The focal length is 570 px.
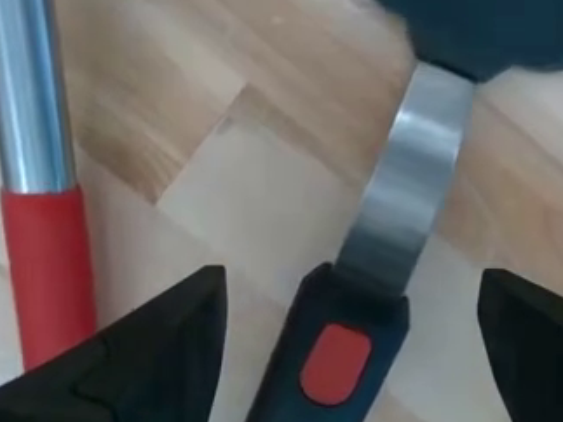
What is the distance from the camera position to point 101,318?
6.69 inches

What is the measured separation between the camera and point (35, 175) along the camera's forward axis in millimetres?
139

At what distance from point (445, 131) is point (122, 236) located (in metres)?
0.093

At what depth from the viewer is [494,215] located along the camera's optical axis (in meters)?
0.150

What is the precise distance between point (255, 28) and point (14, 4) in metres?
0.057

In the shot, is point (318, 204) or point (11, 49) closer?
point (11, 49)

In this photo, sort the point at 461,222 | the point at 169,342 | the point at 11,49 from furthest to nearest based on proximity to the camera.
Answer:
the point at 461,222, the point at 11,49, the point at 169,342

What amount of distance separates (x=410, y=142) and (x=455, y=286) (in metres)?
0.044

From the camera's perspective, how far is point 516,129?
14.5cm

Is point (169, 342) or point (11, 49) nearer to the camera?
point (169, 342)

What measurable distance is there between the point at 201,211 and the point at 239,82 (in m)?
0.037

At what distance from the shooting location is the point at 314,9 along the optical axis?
146mm

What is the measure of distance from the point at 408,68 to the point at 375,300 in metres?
0.061

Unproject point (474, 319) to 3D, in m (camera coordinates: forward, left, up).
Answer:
(0.157, -0.054, -0.030)

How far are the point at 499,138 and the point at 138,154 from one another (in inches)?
3.83

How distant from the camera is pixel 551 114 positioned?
14.4cm

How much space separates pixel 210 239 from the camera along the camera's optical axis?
0.161 m

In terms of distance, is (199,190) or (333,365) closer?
(333,365)

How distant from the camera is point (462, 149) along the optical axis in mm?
148

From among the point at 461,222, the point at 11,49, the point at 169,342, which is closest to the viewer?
the point at 169,342

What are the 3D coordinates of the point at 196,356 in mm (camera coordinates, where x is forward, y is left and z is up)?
(85, 13, -21)

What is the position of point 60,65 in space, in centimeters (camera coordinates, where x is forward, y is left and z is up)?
(13.5, 5.2, 3.4)

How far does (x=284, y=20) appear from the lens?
0.482 feet
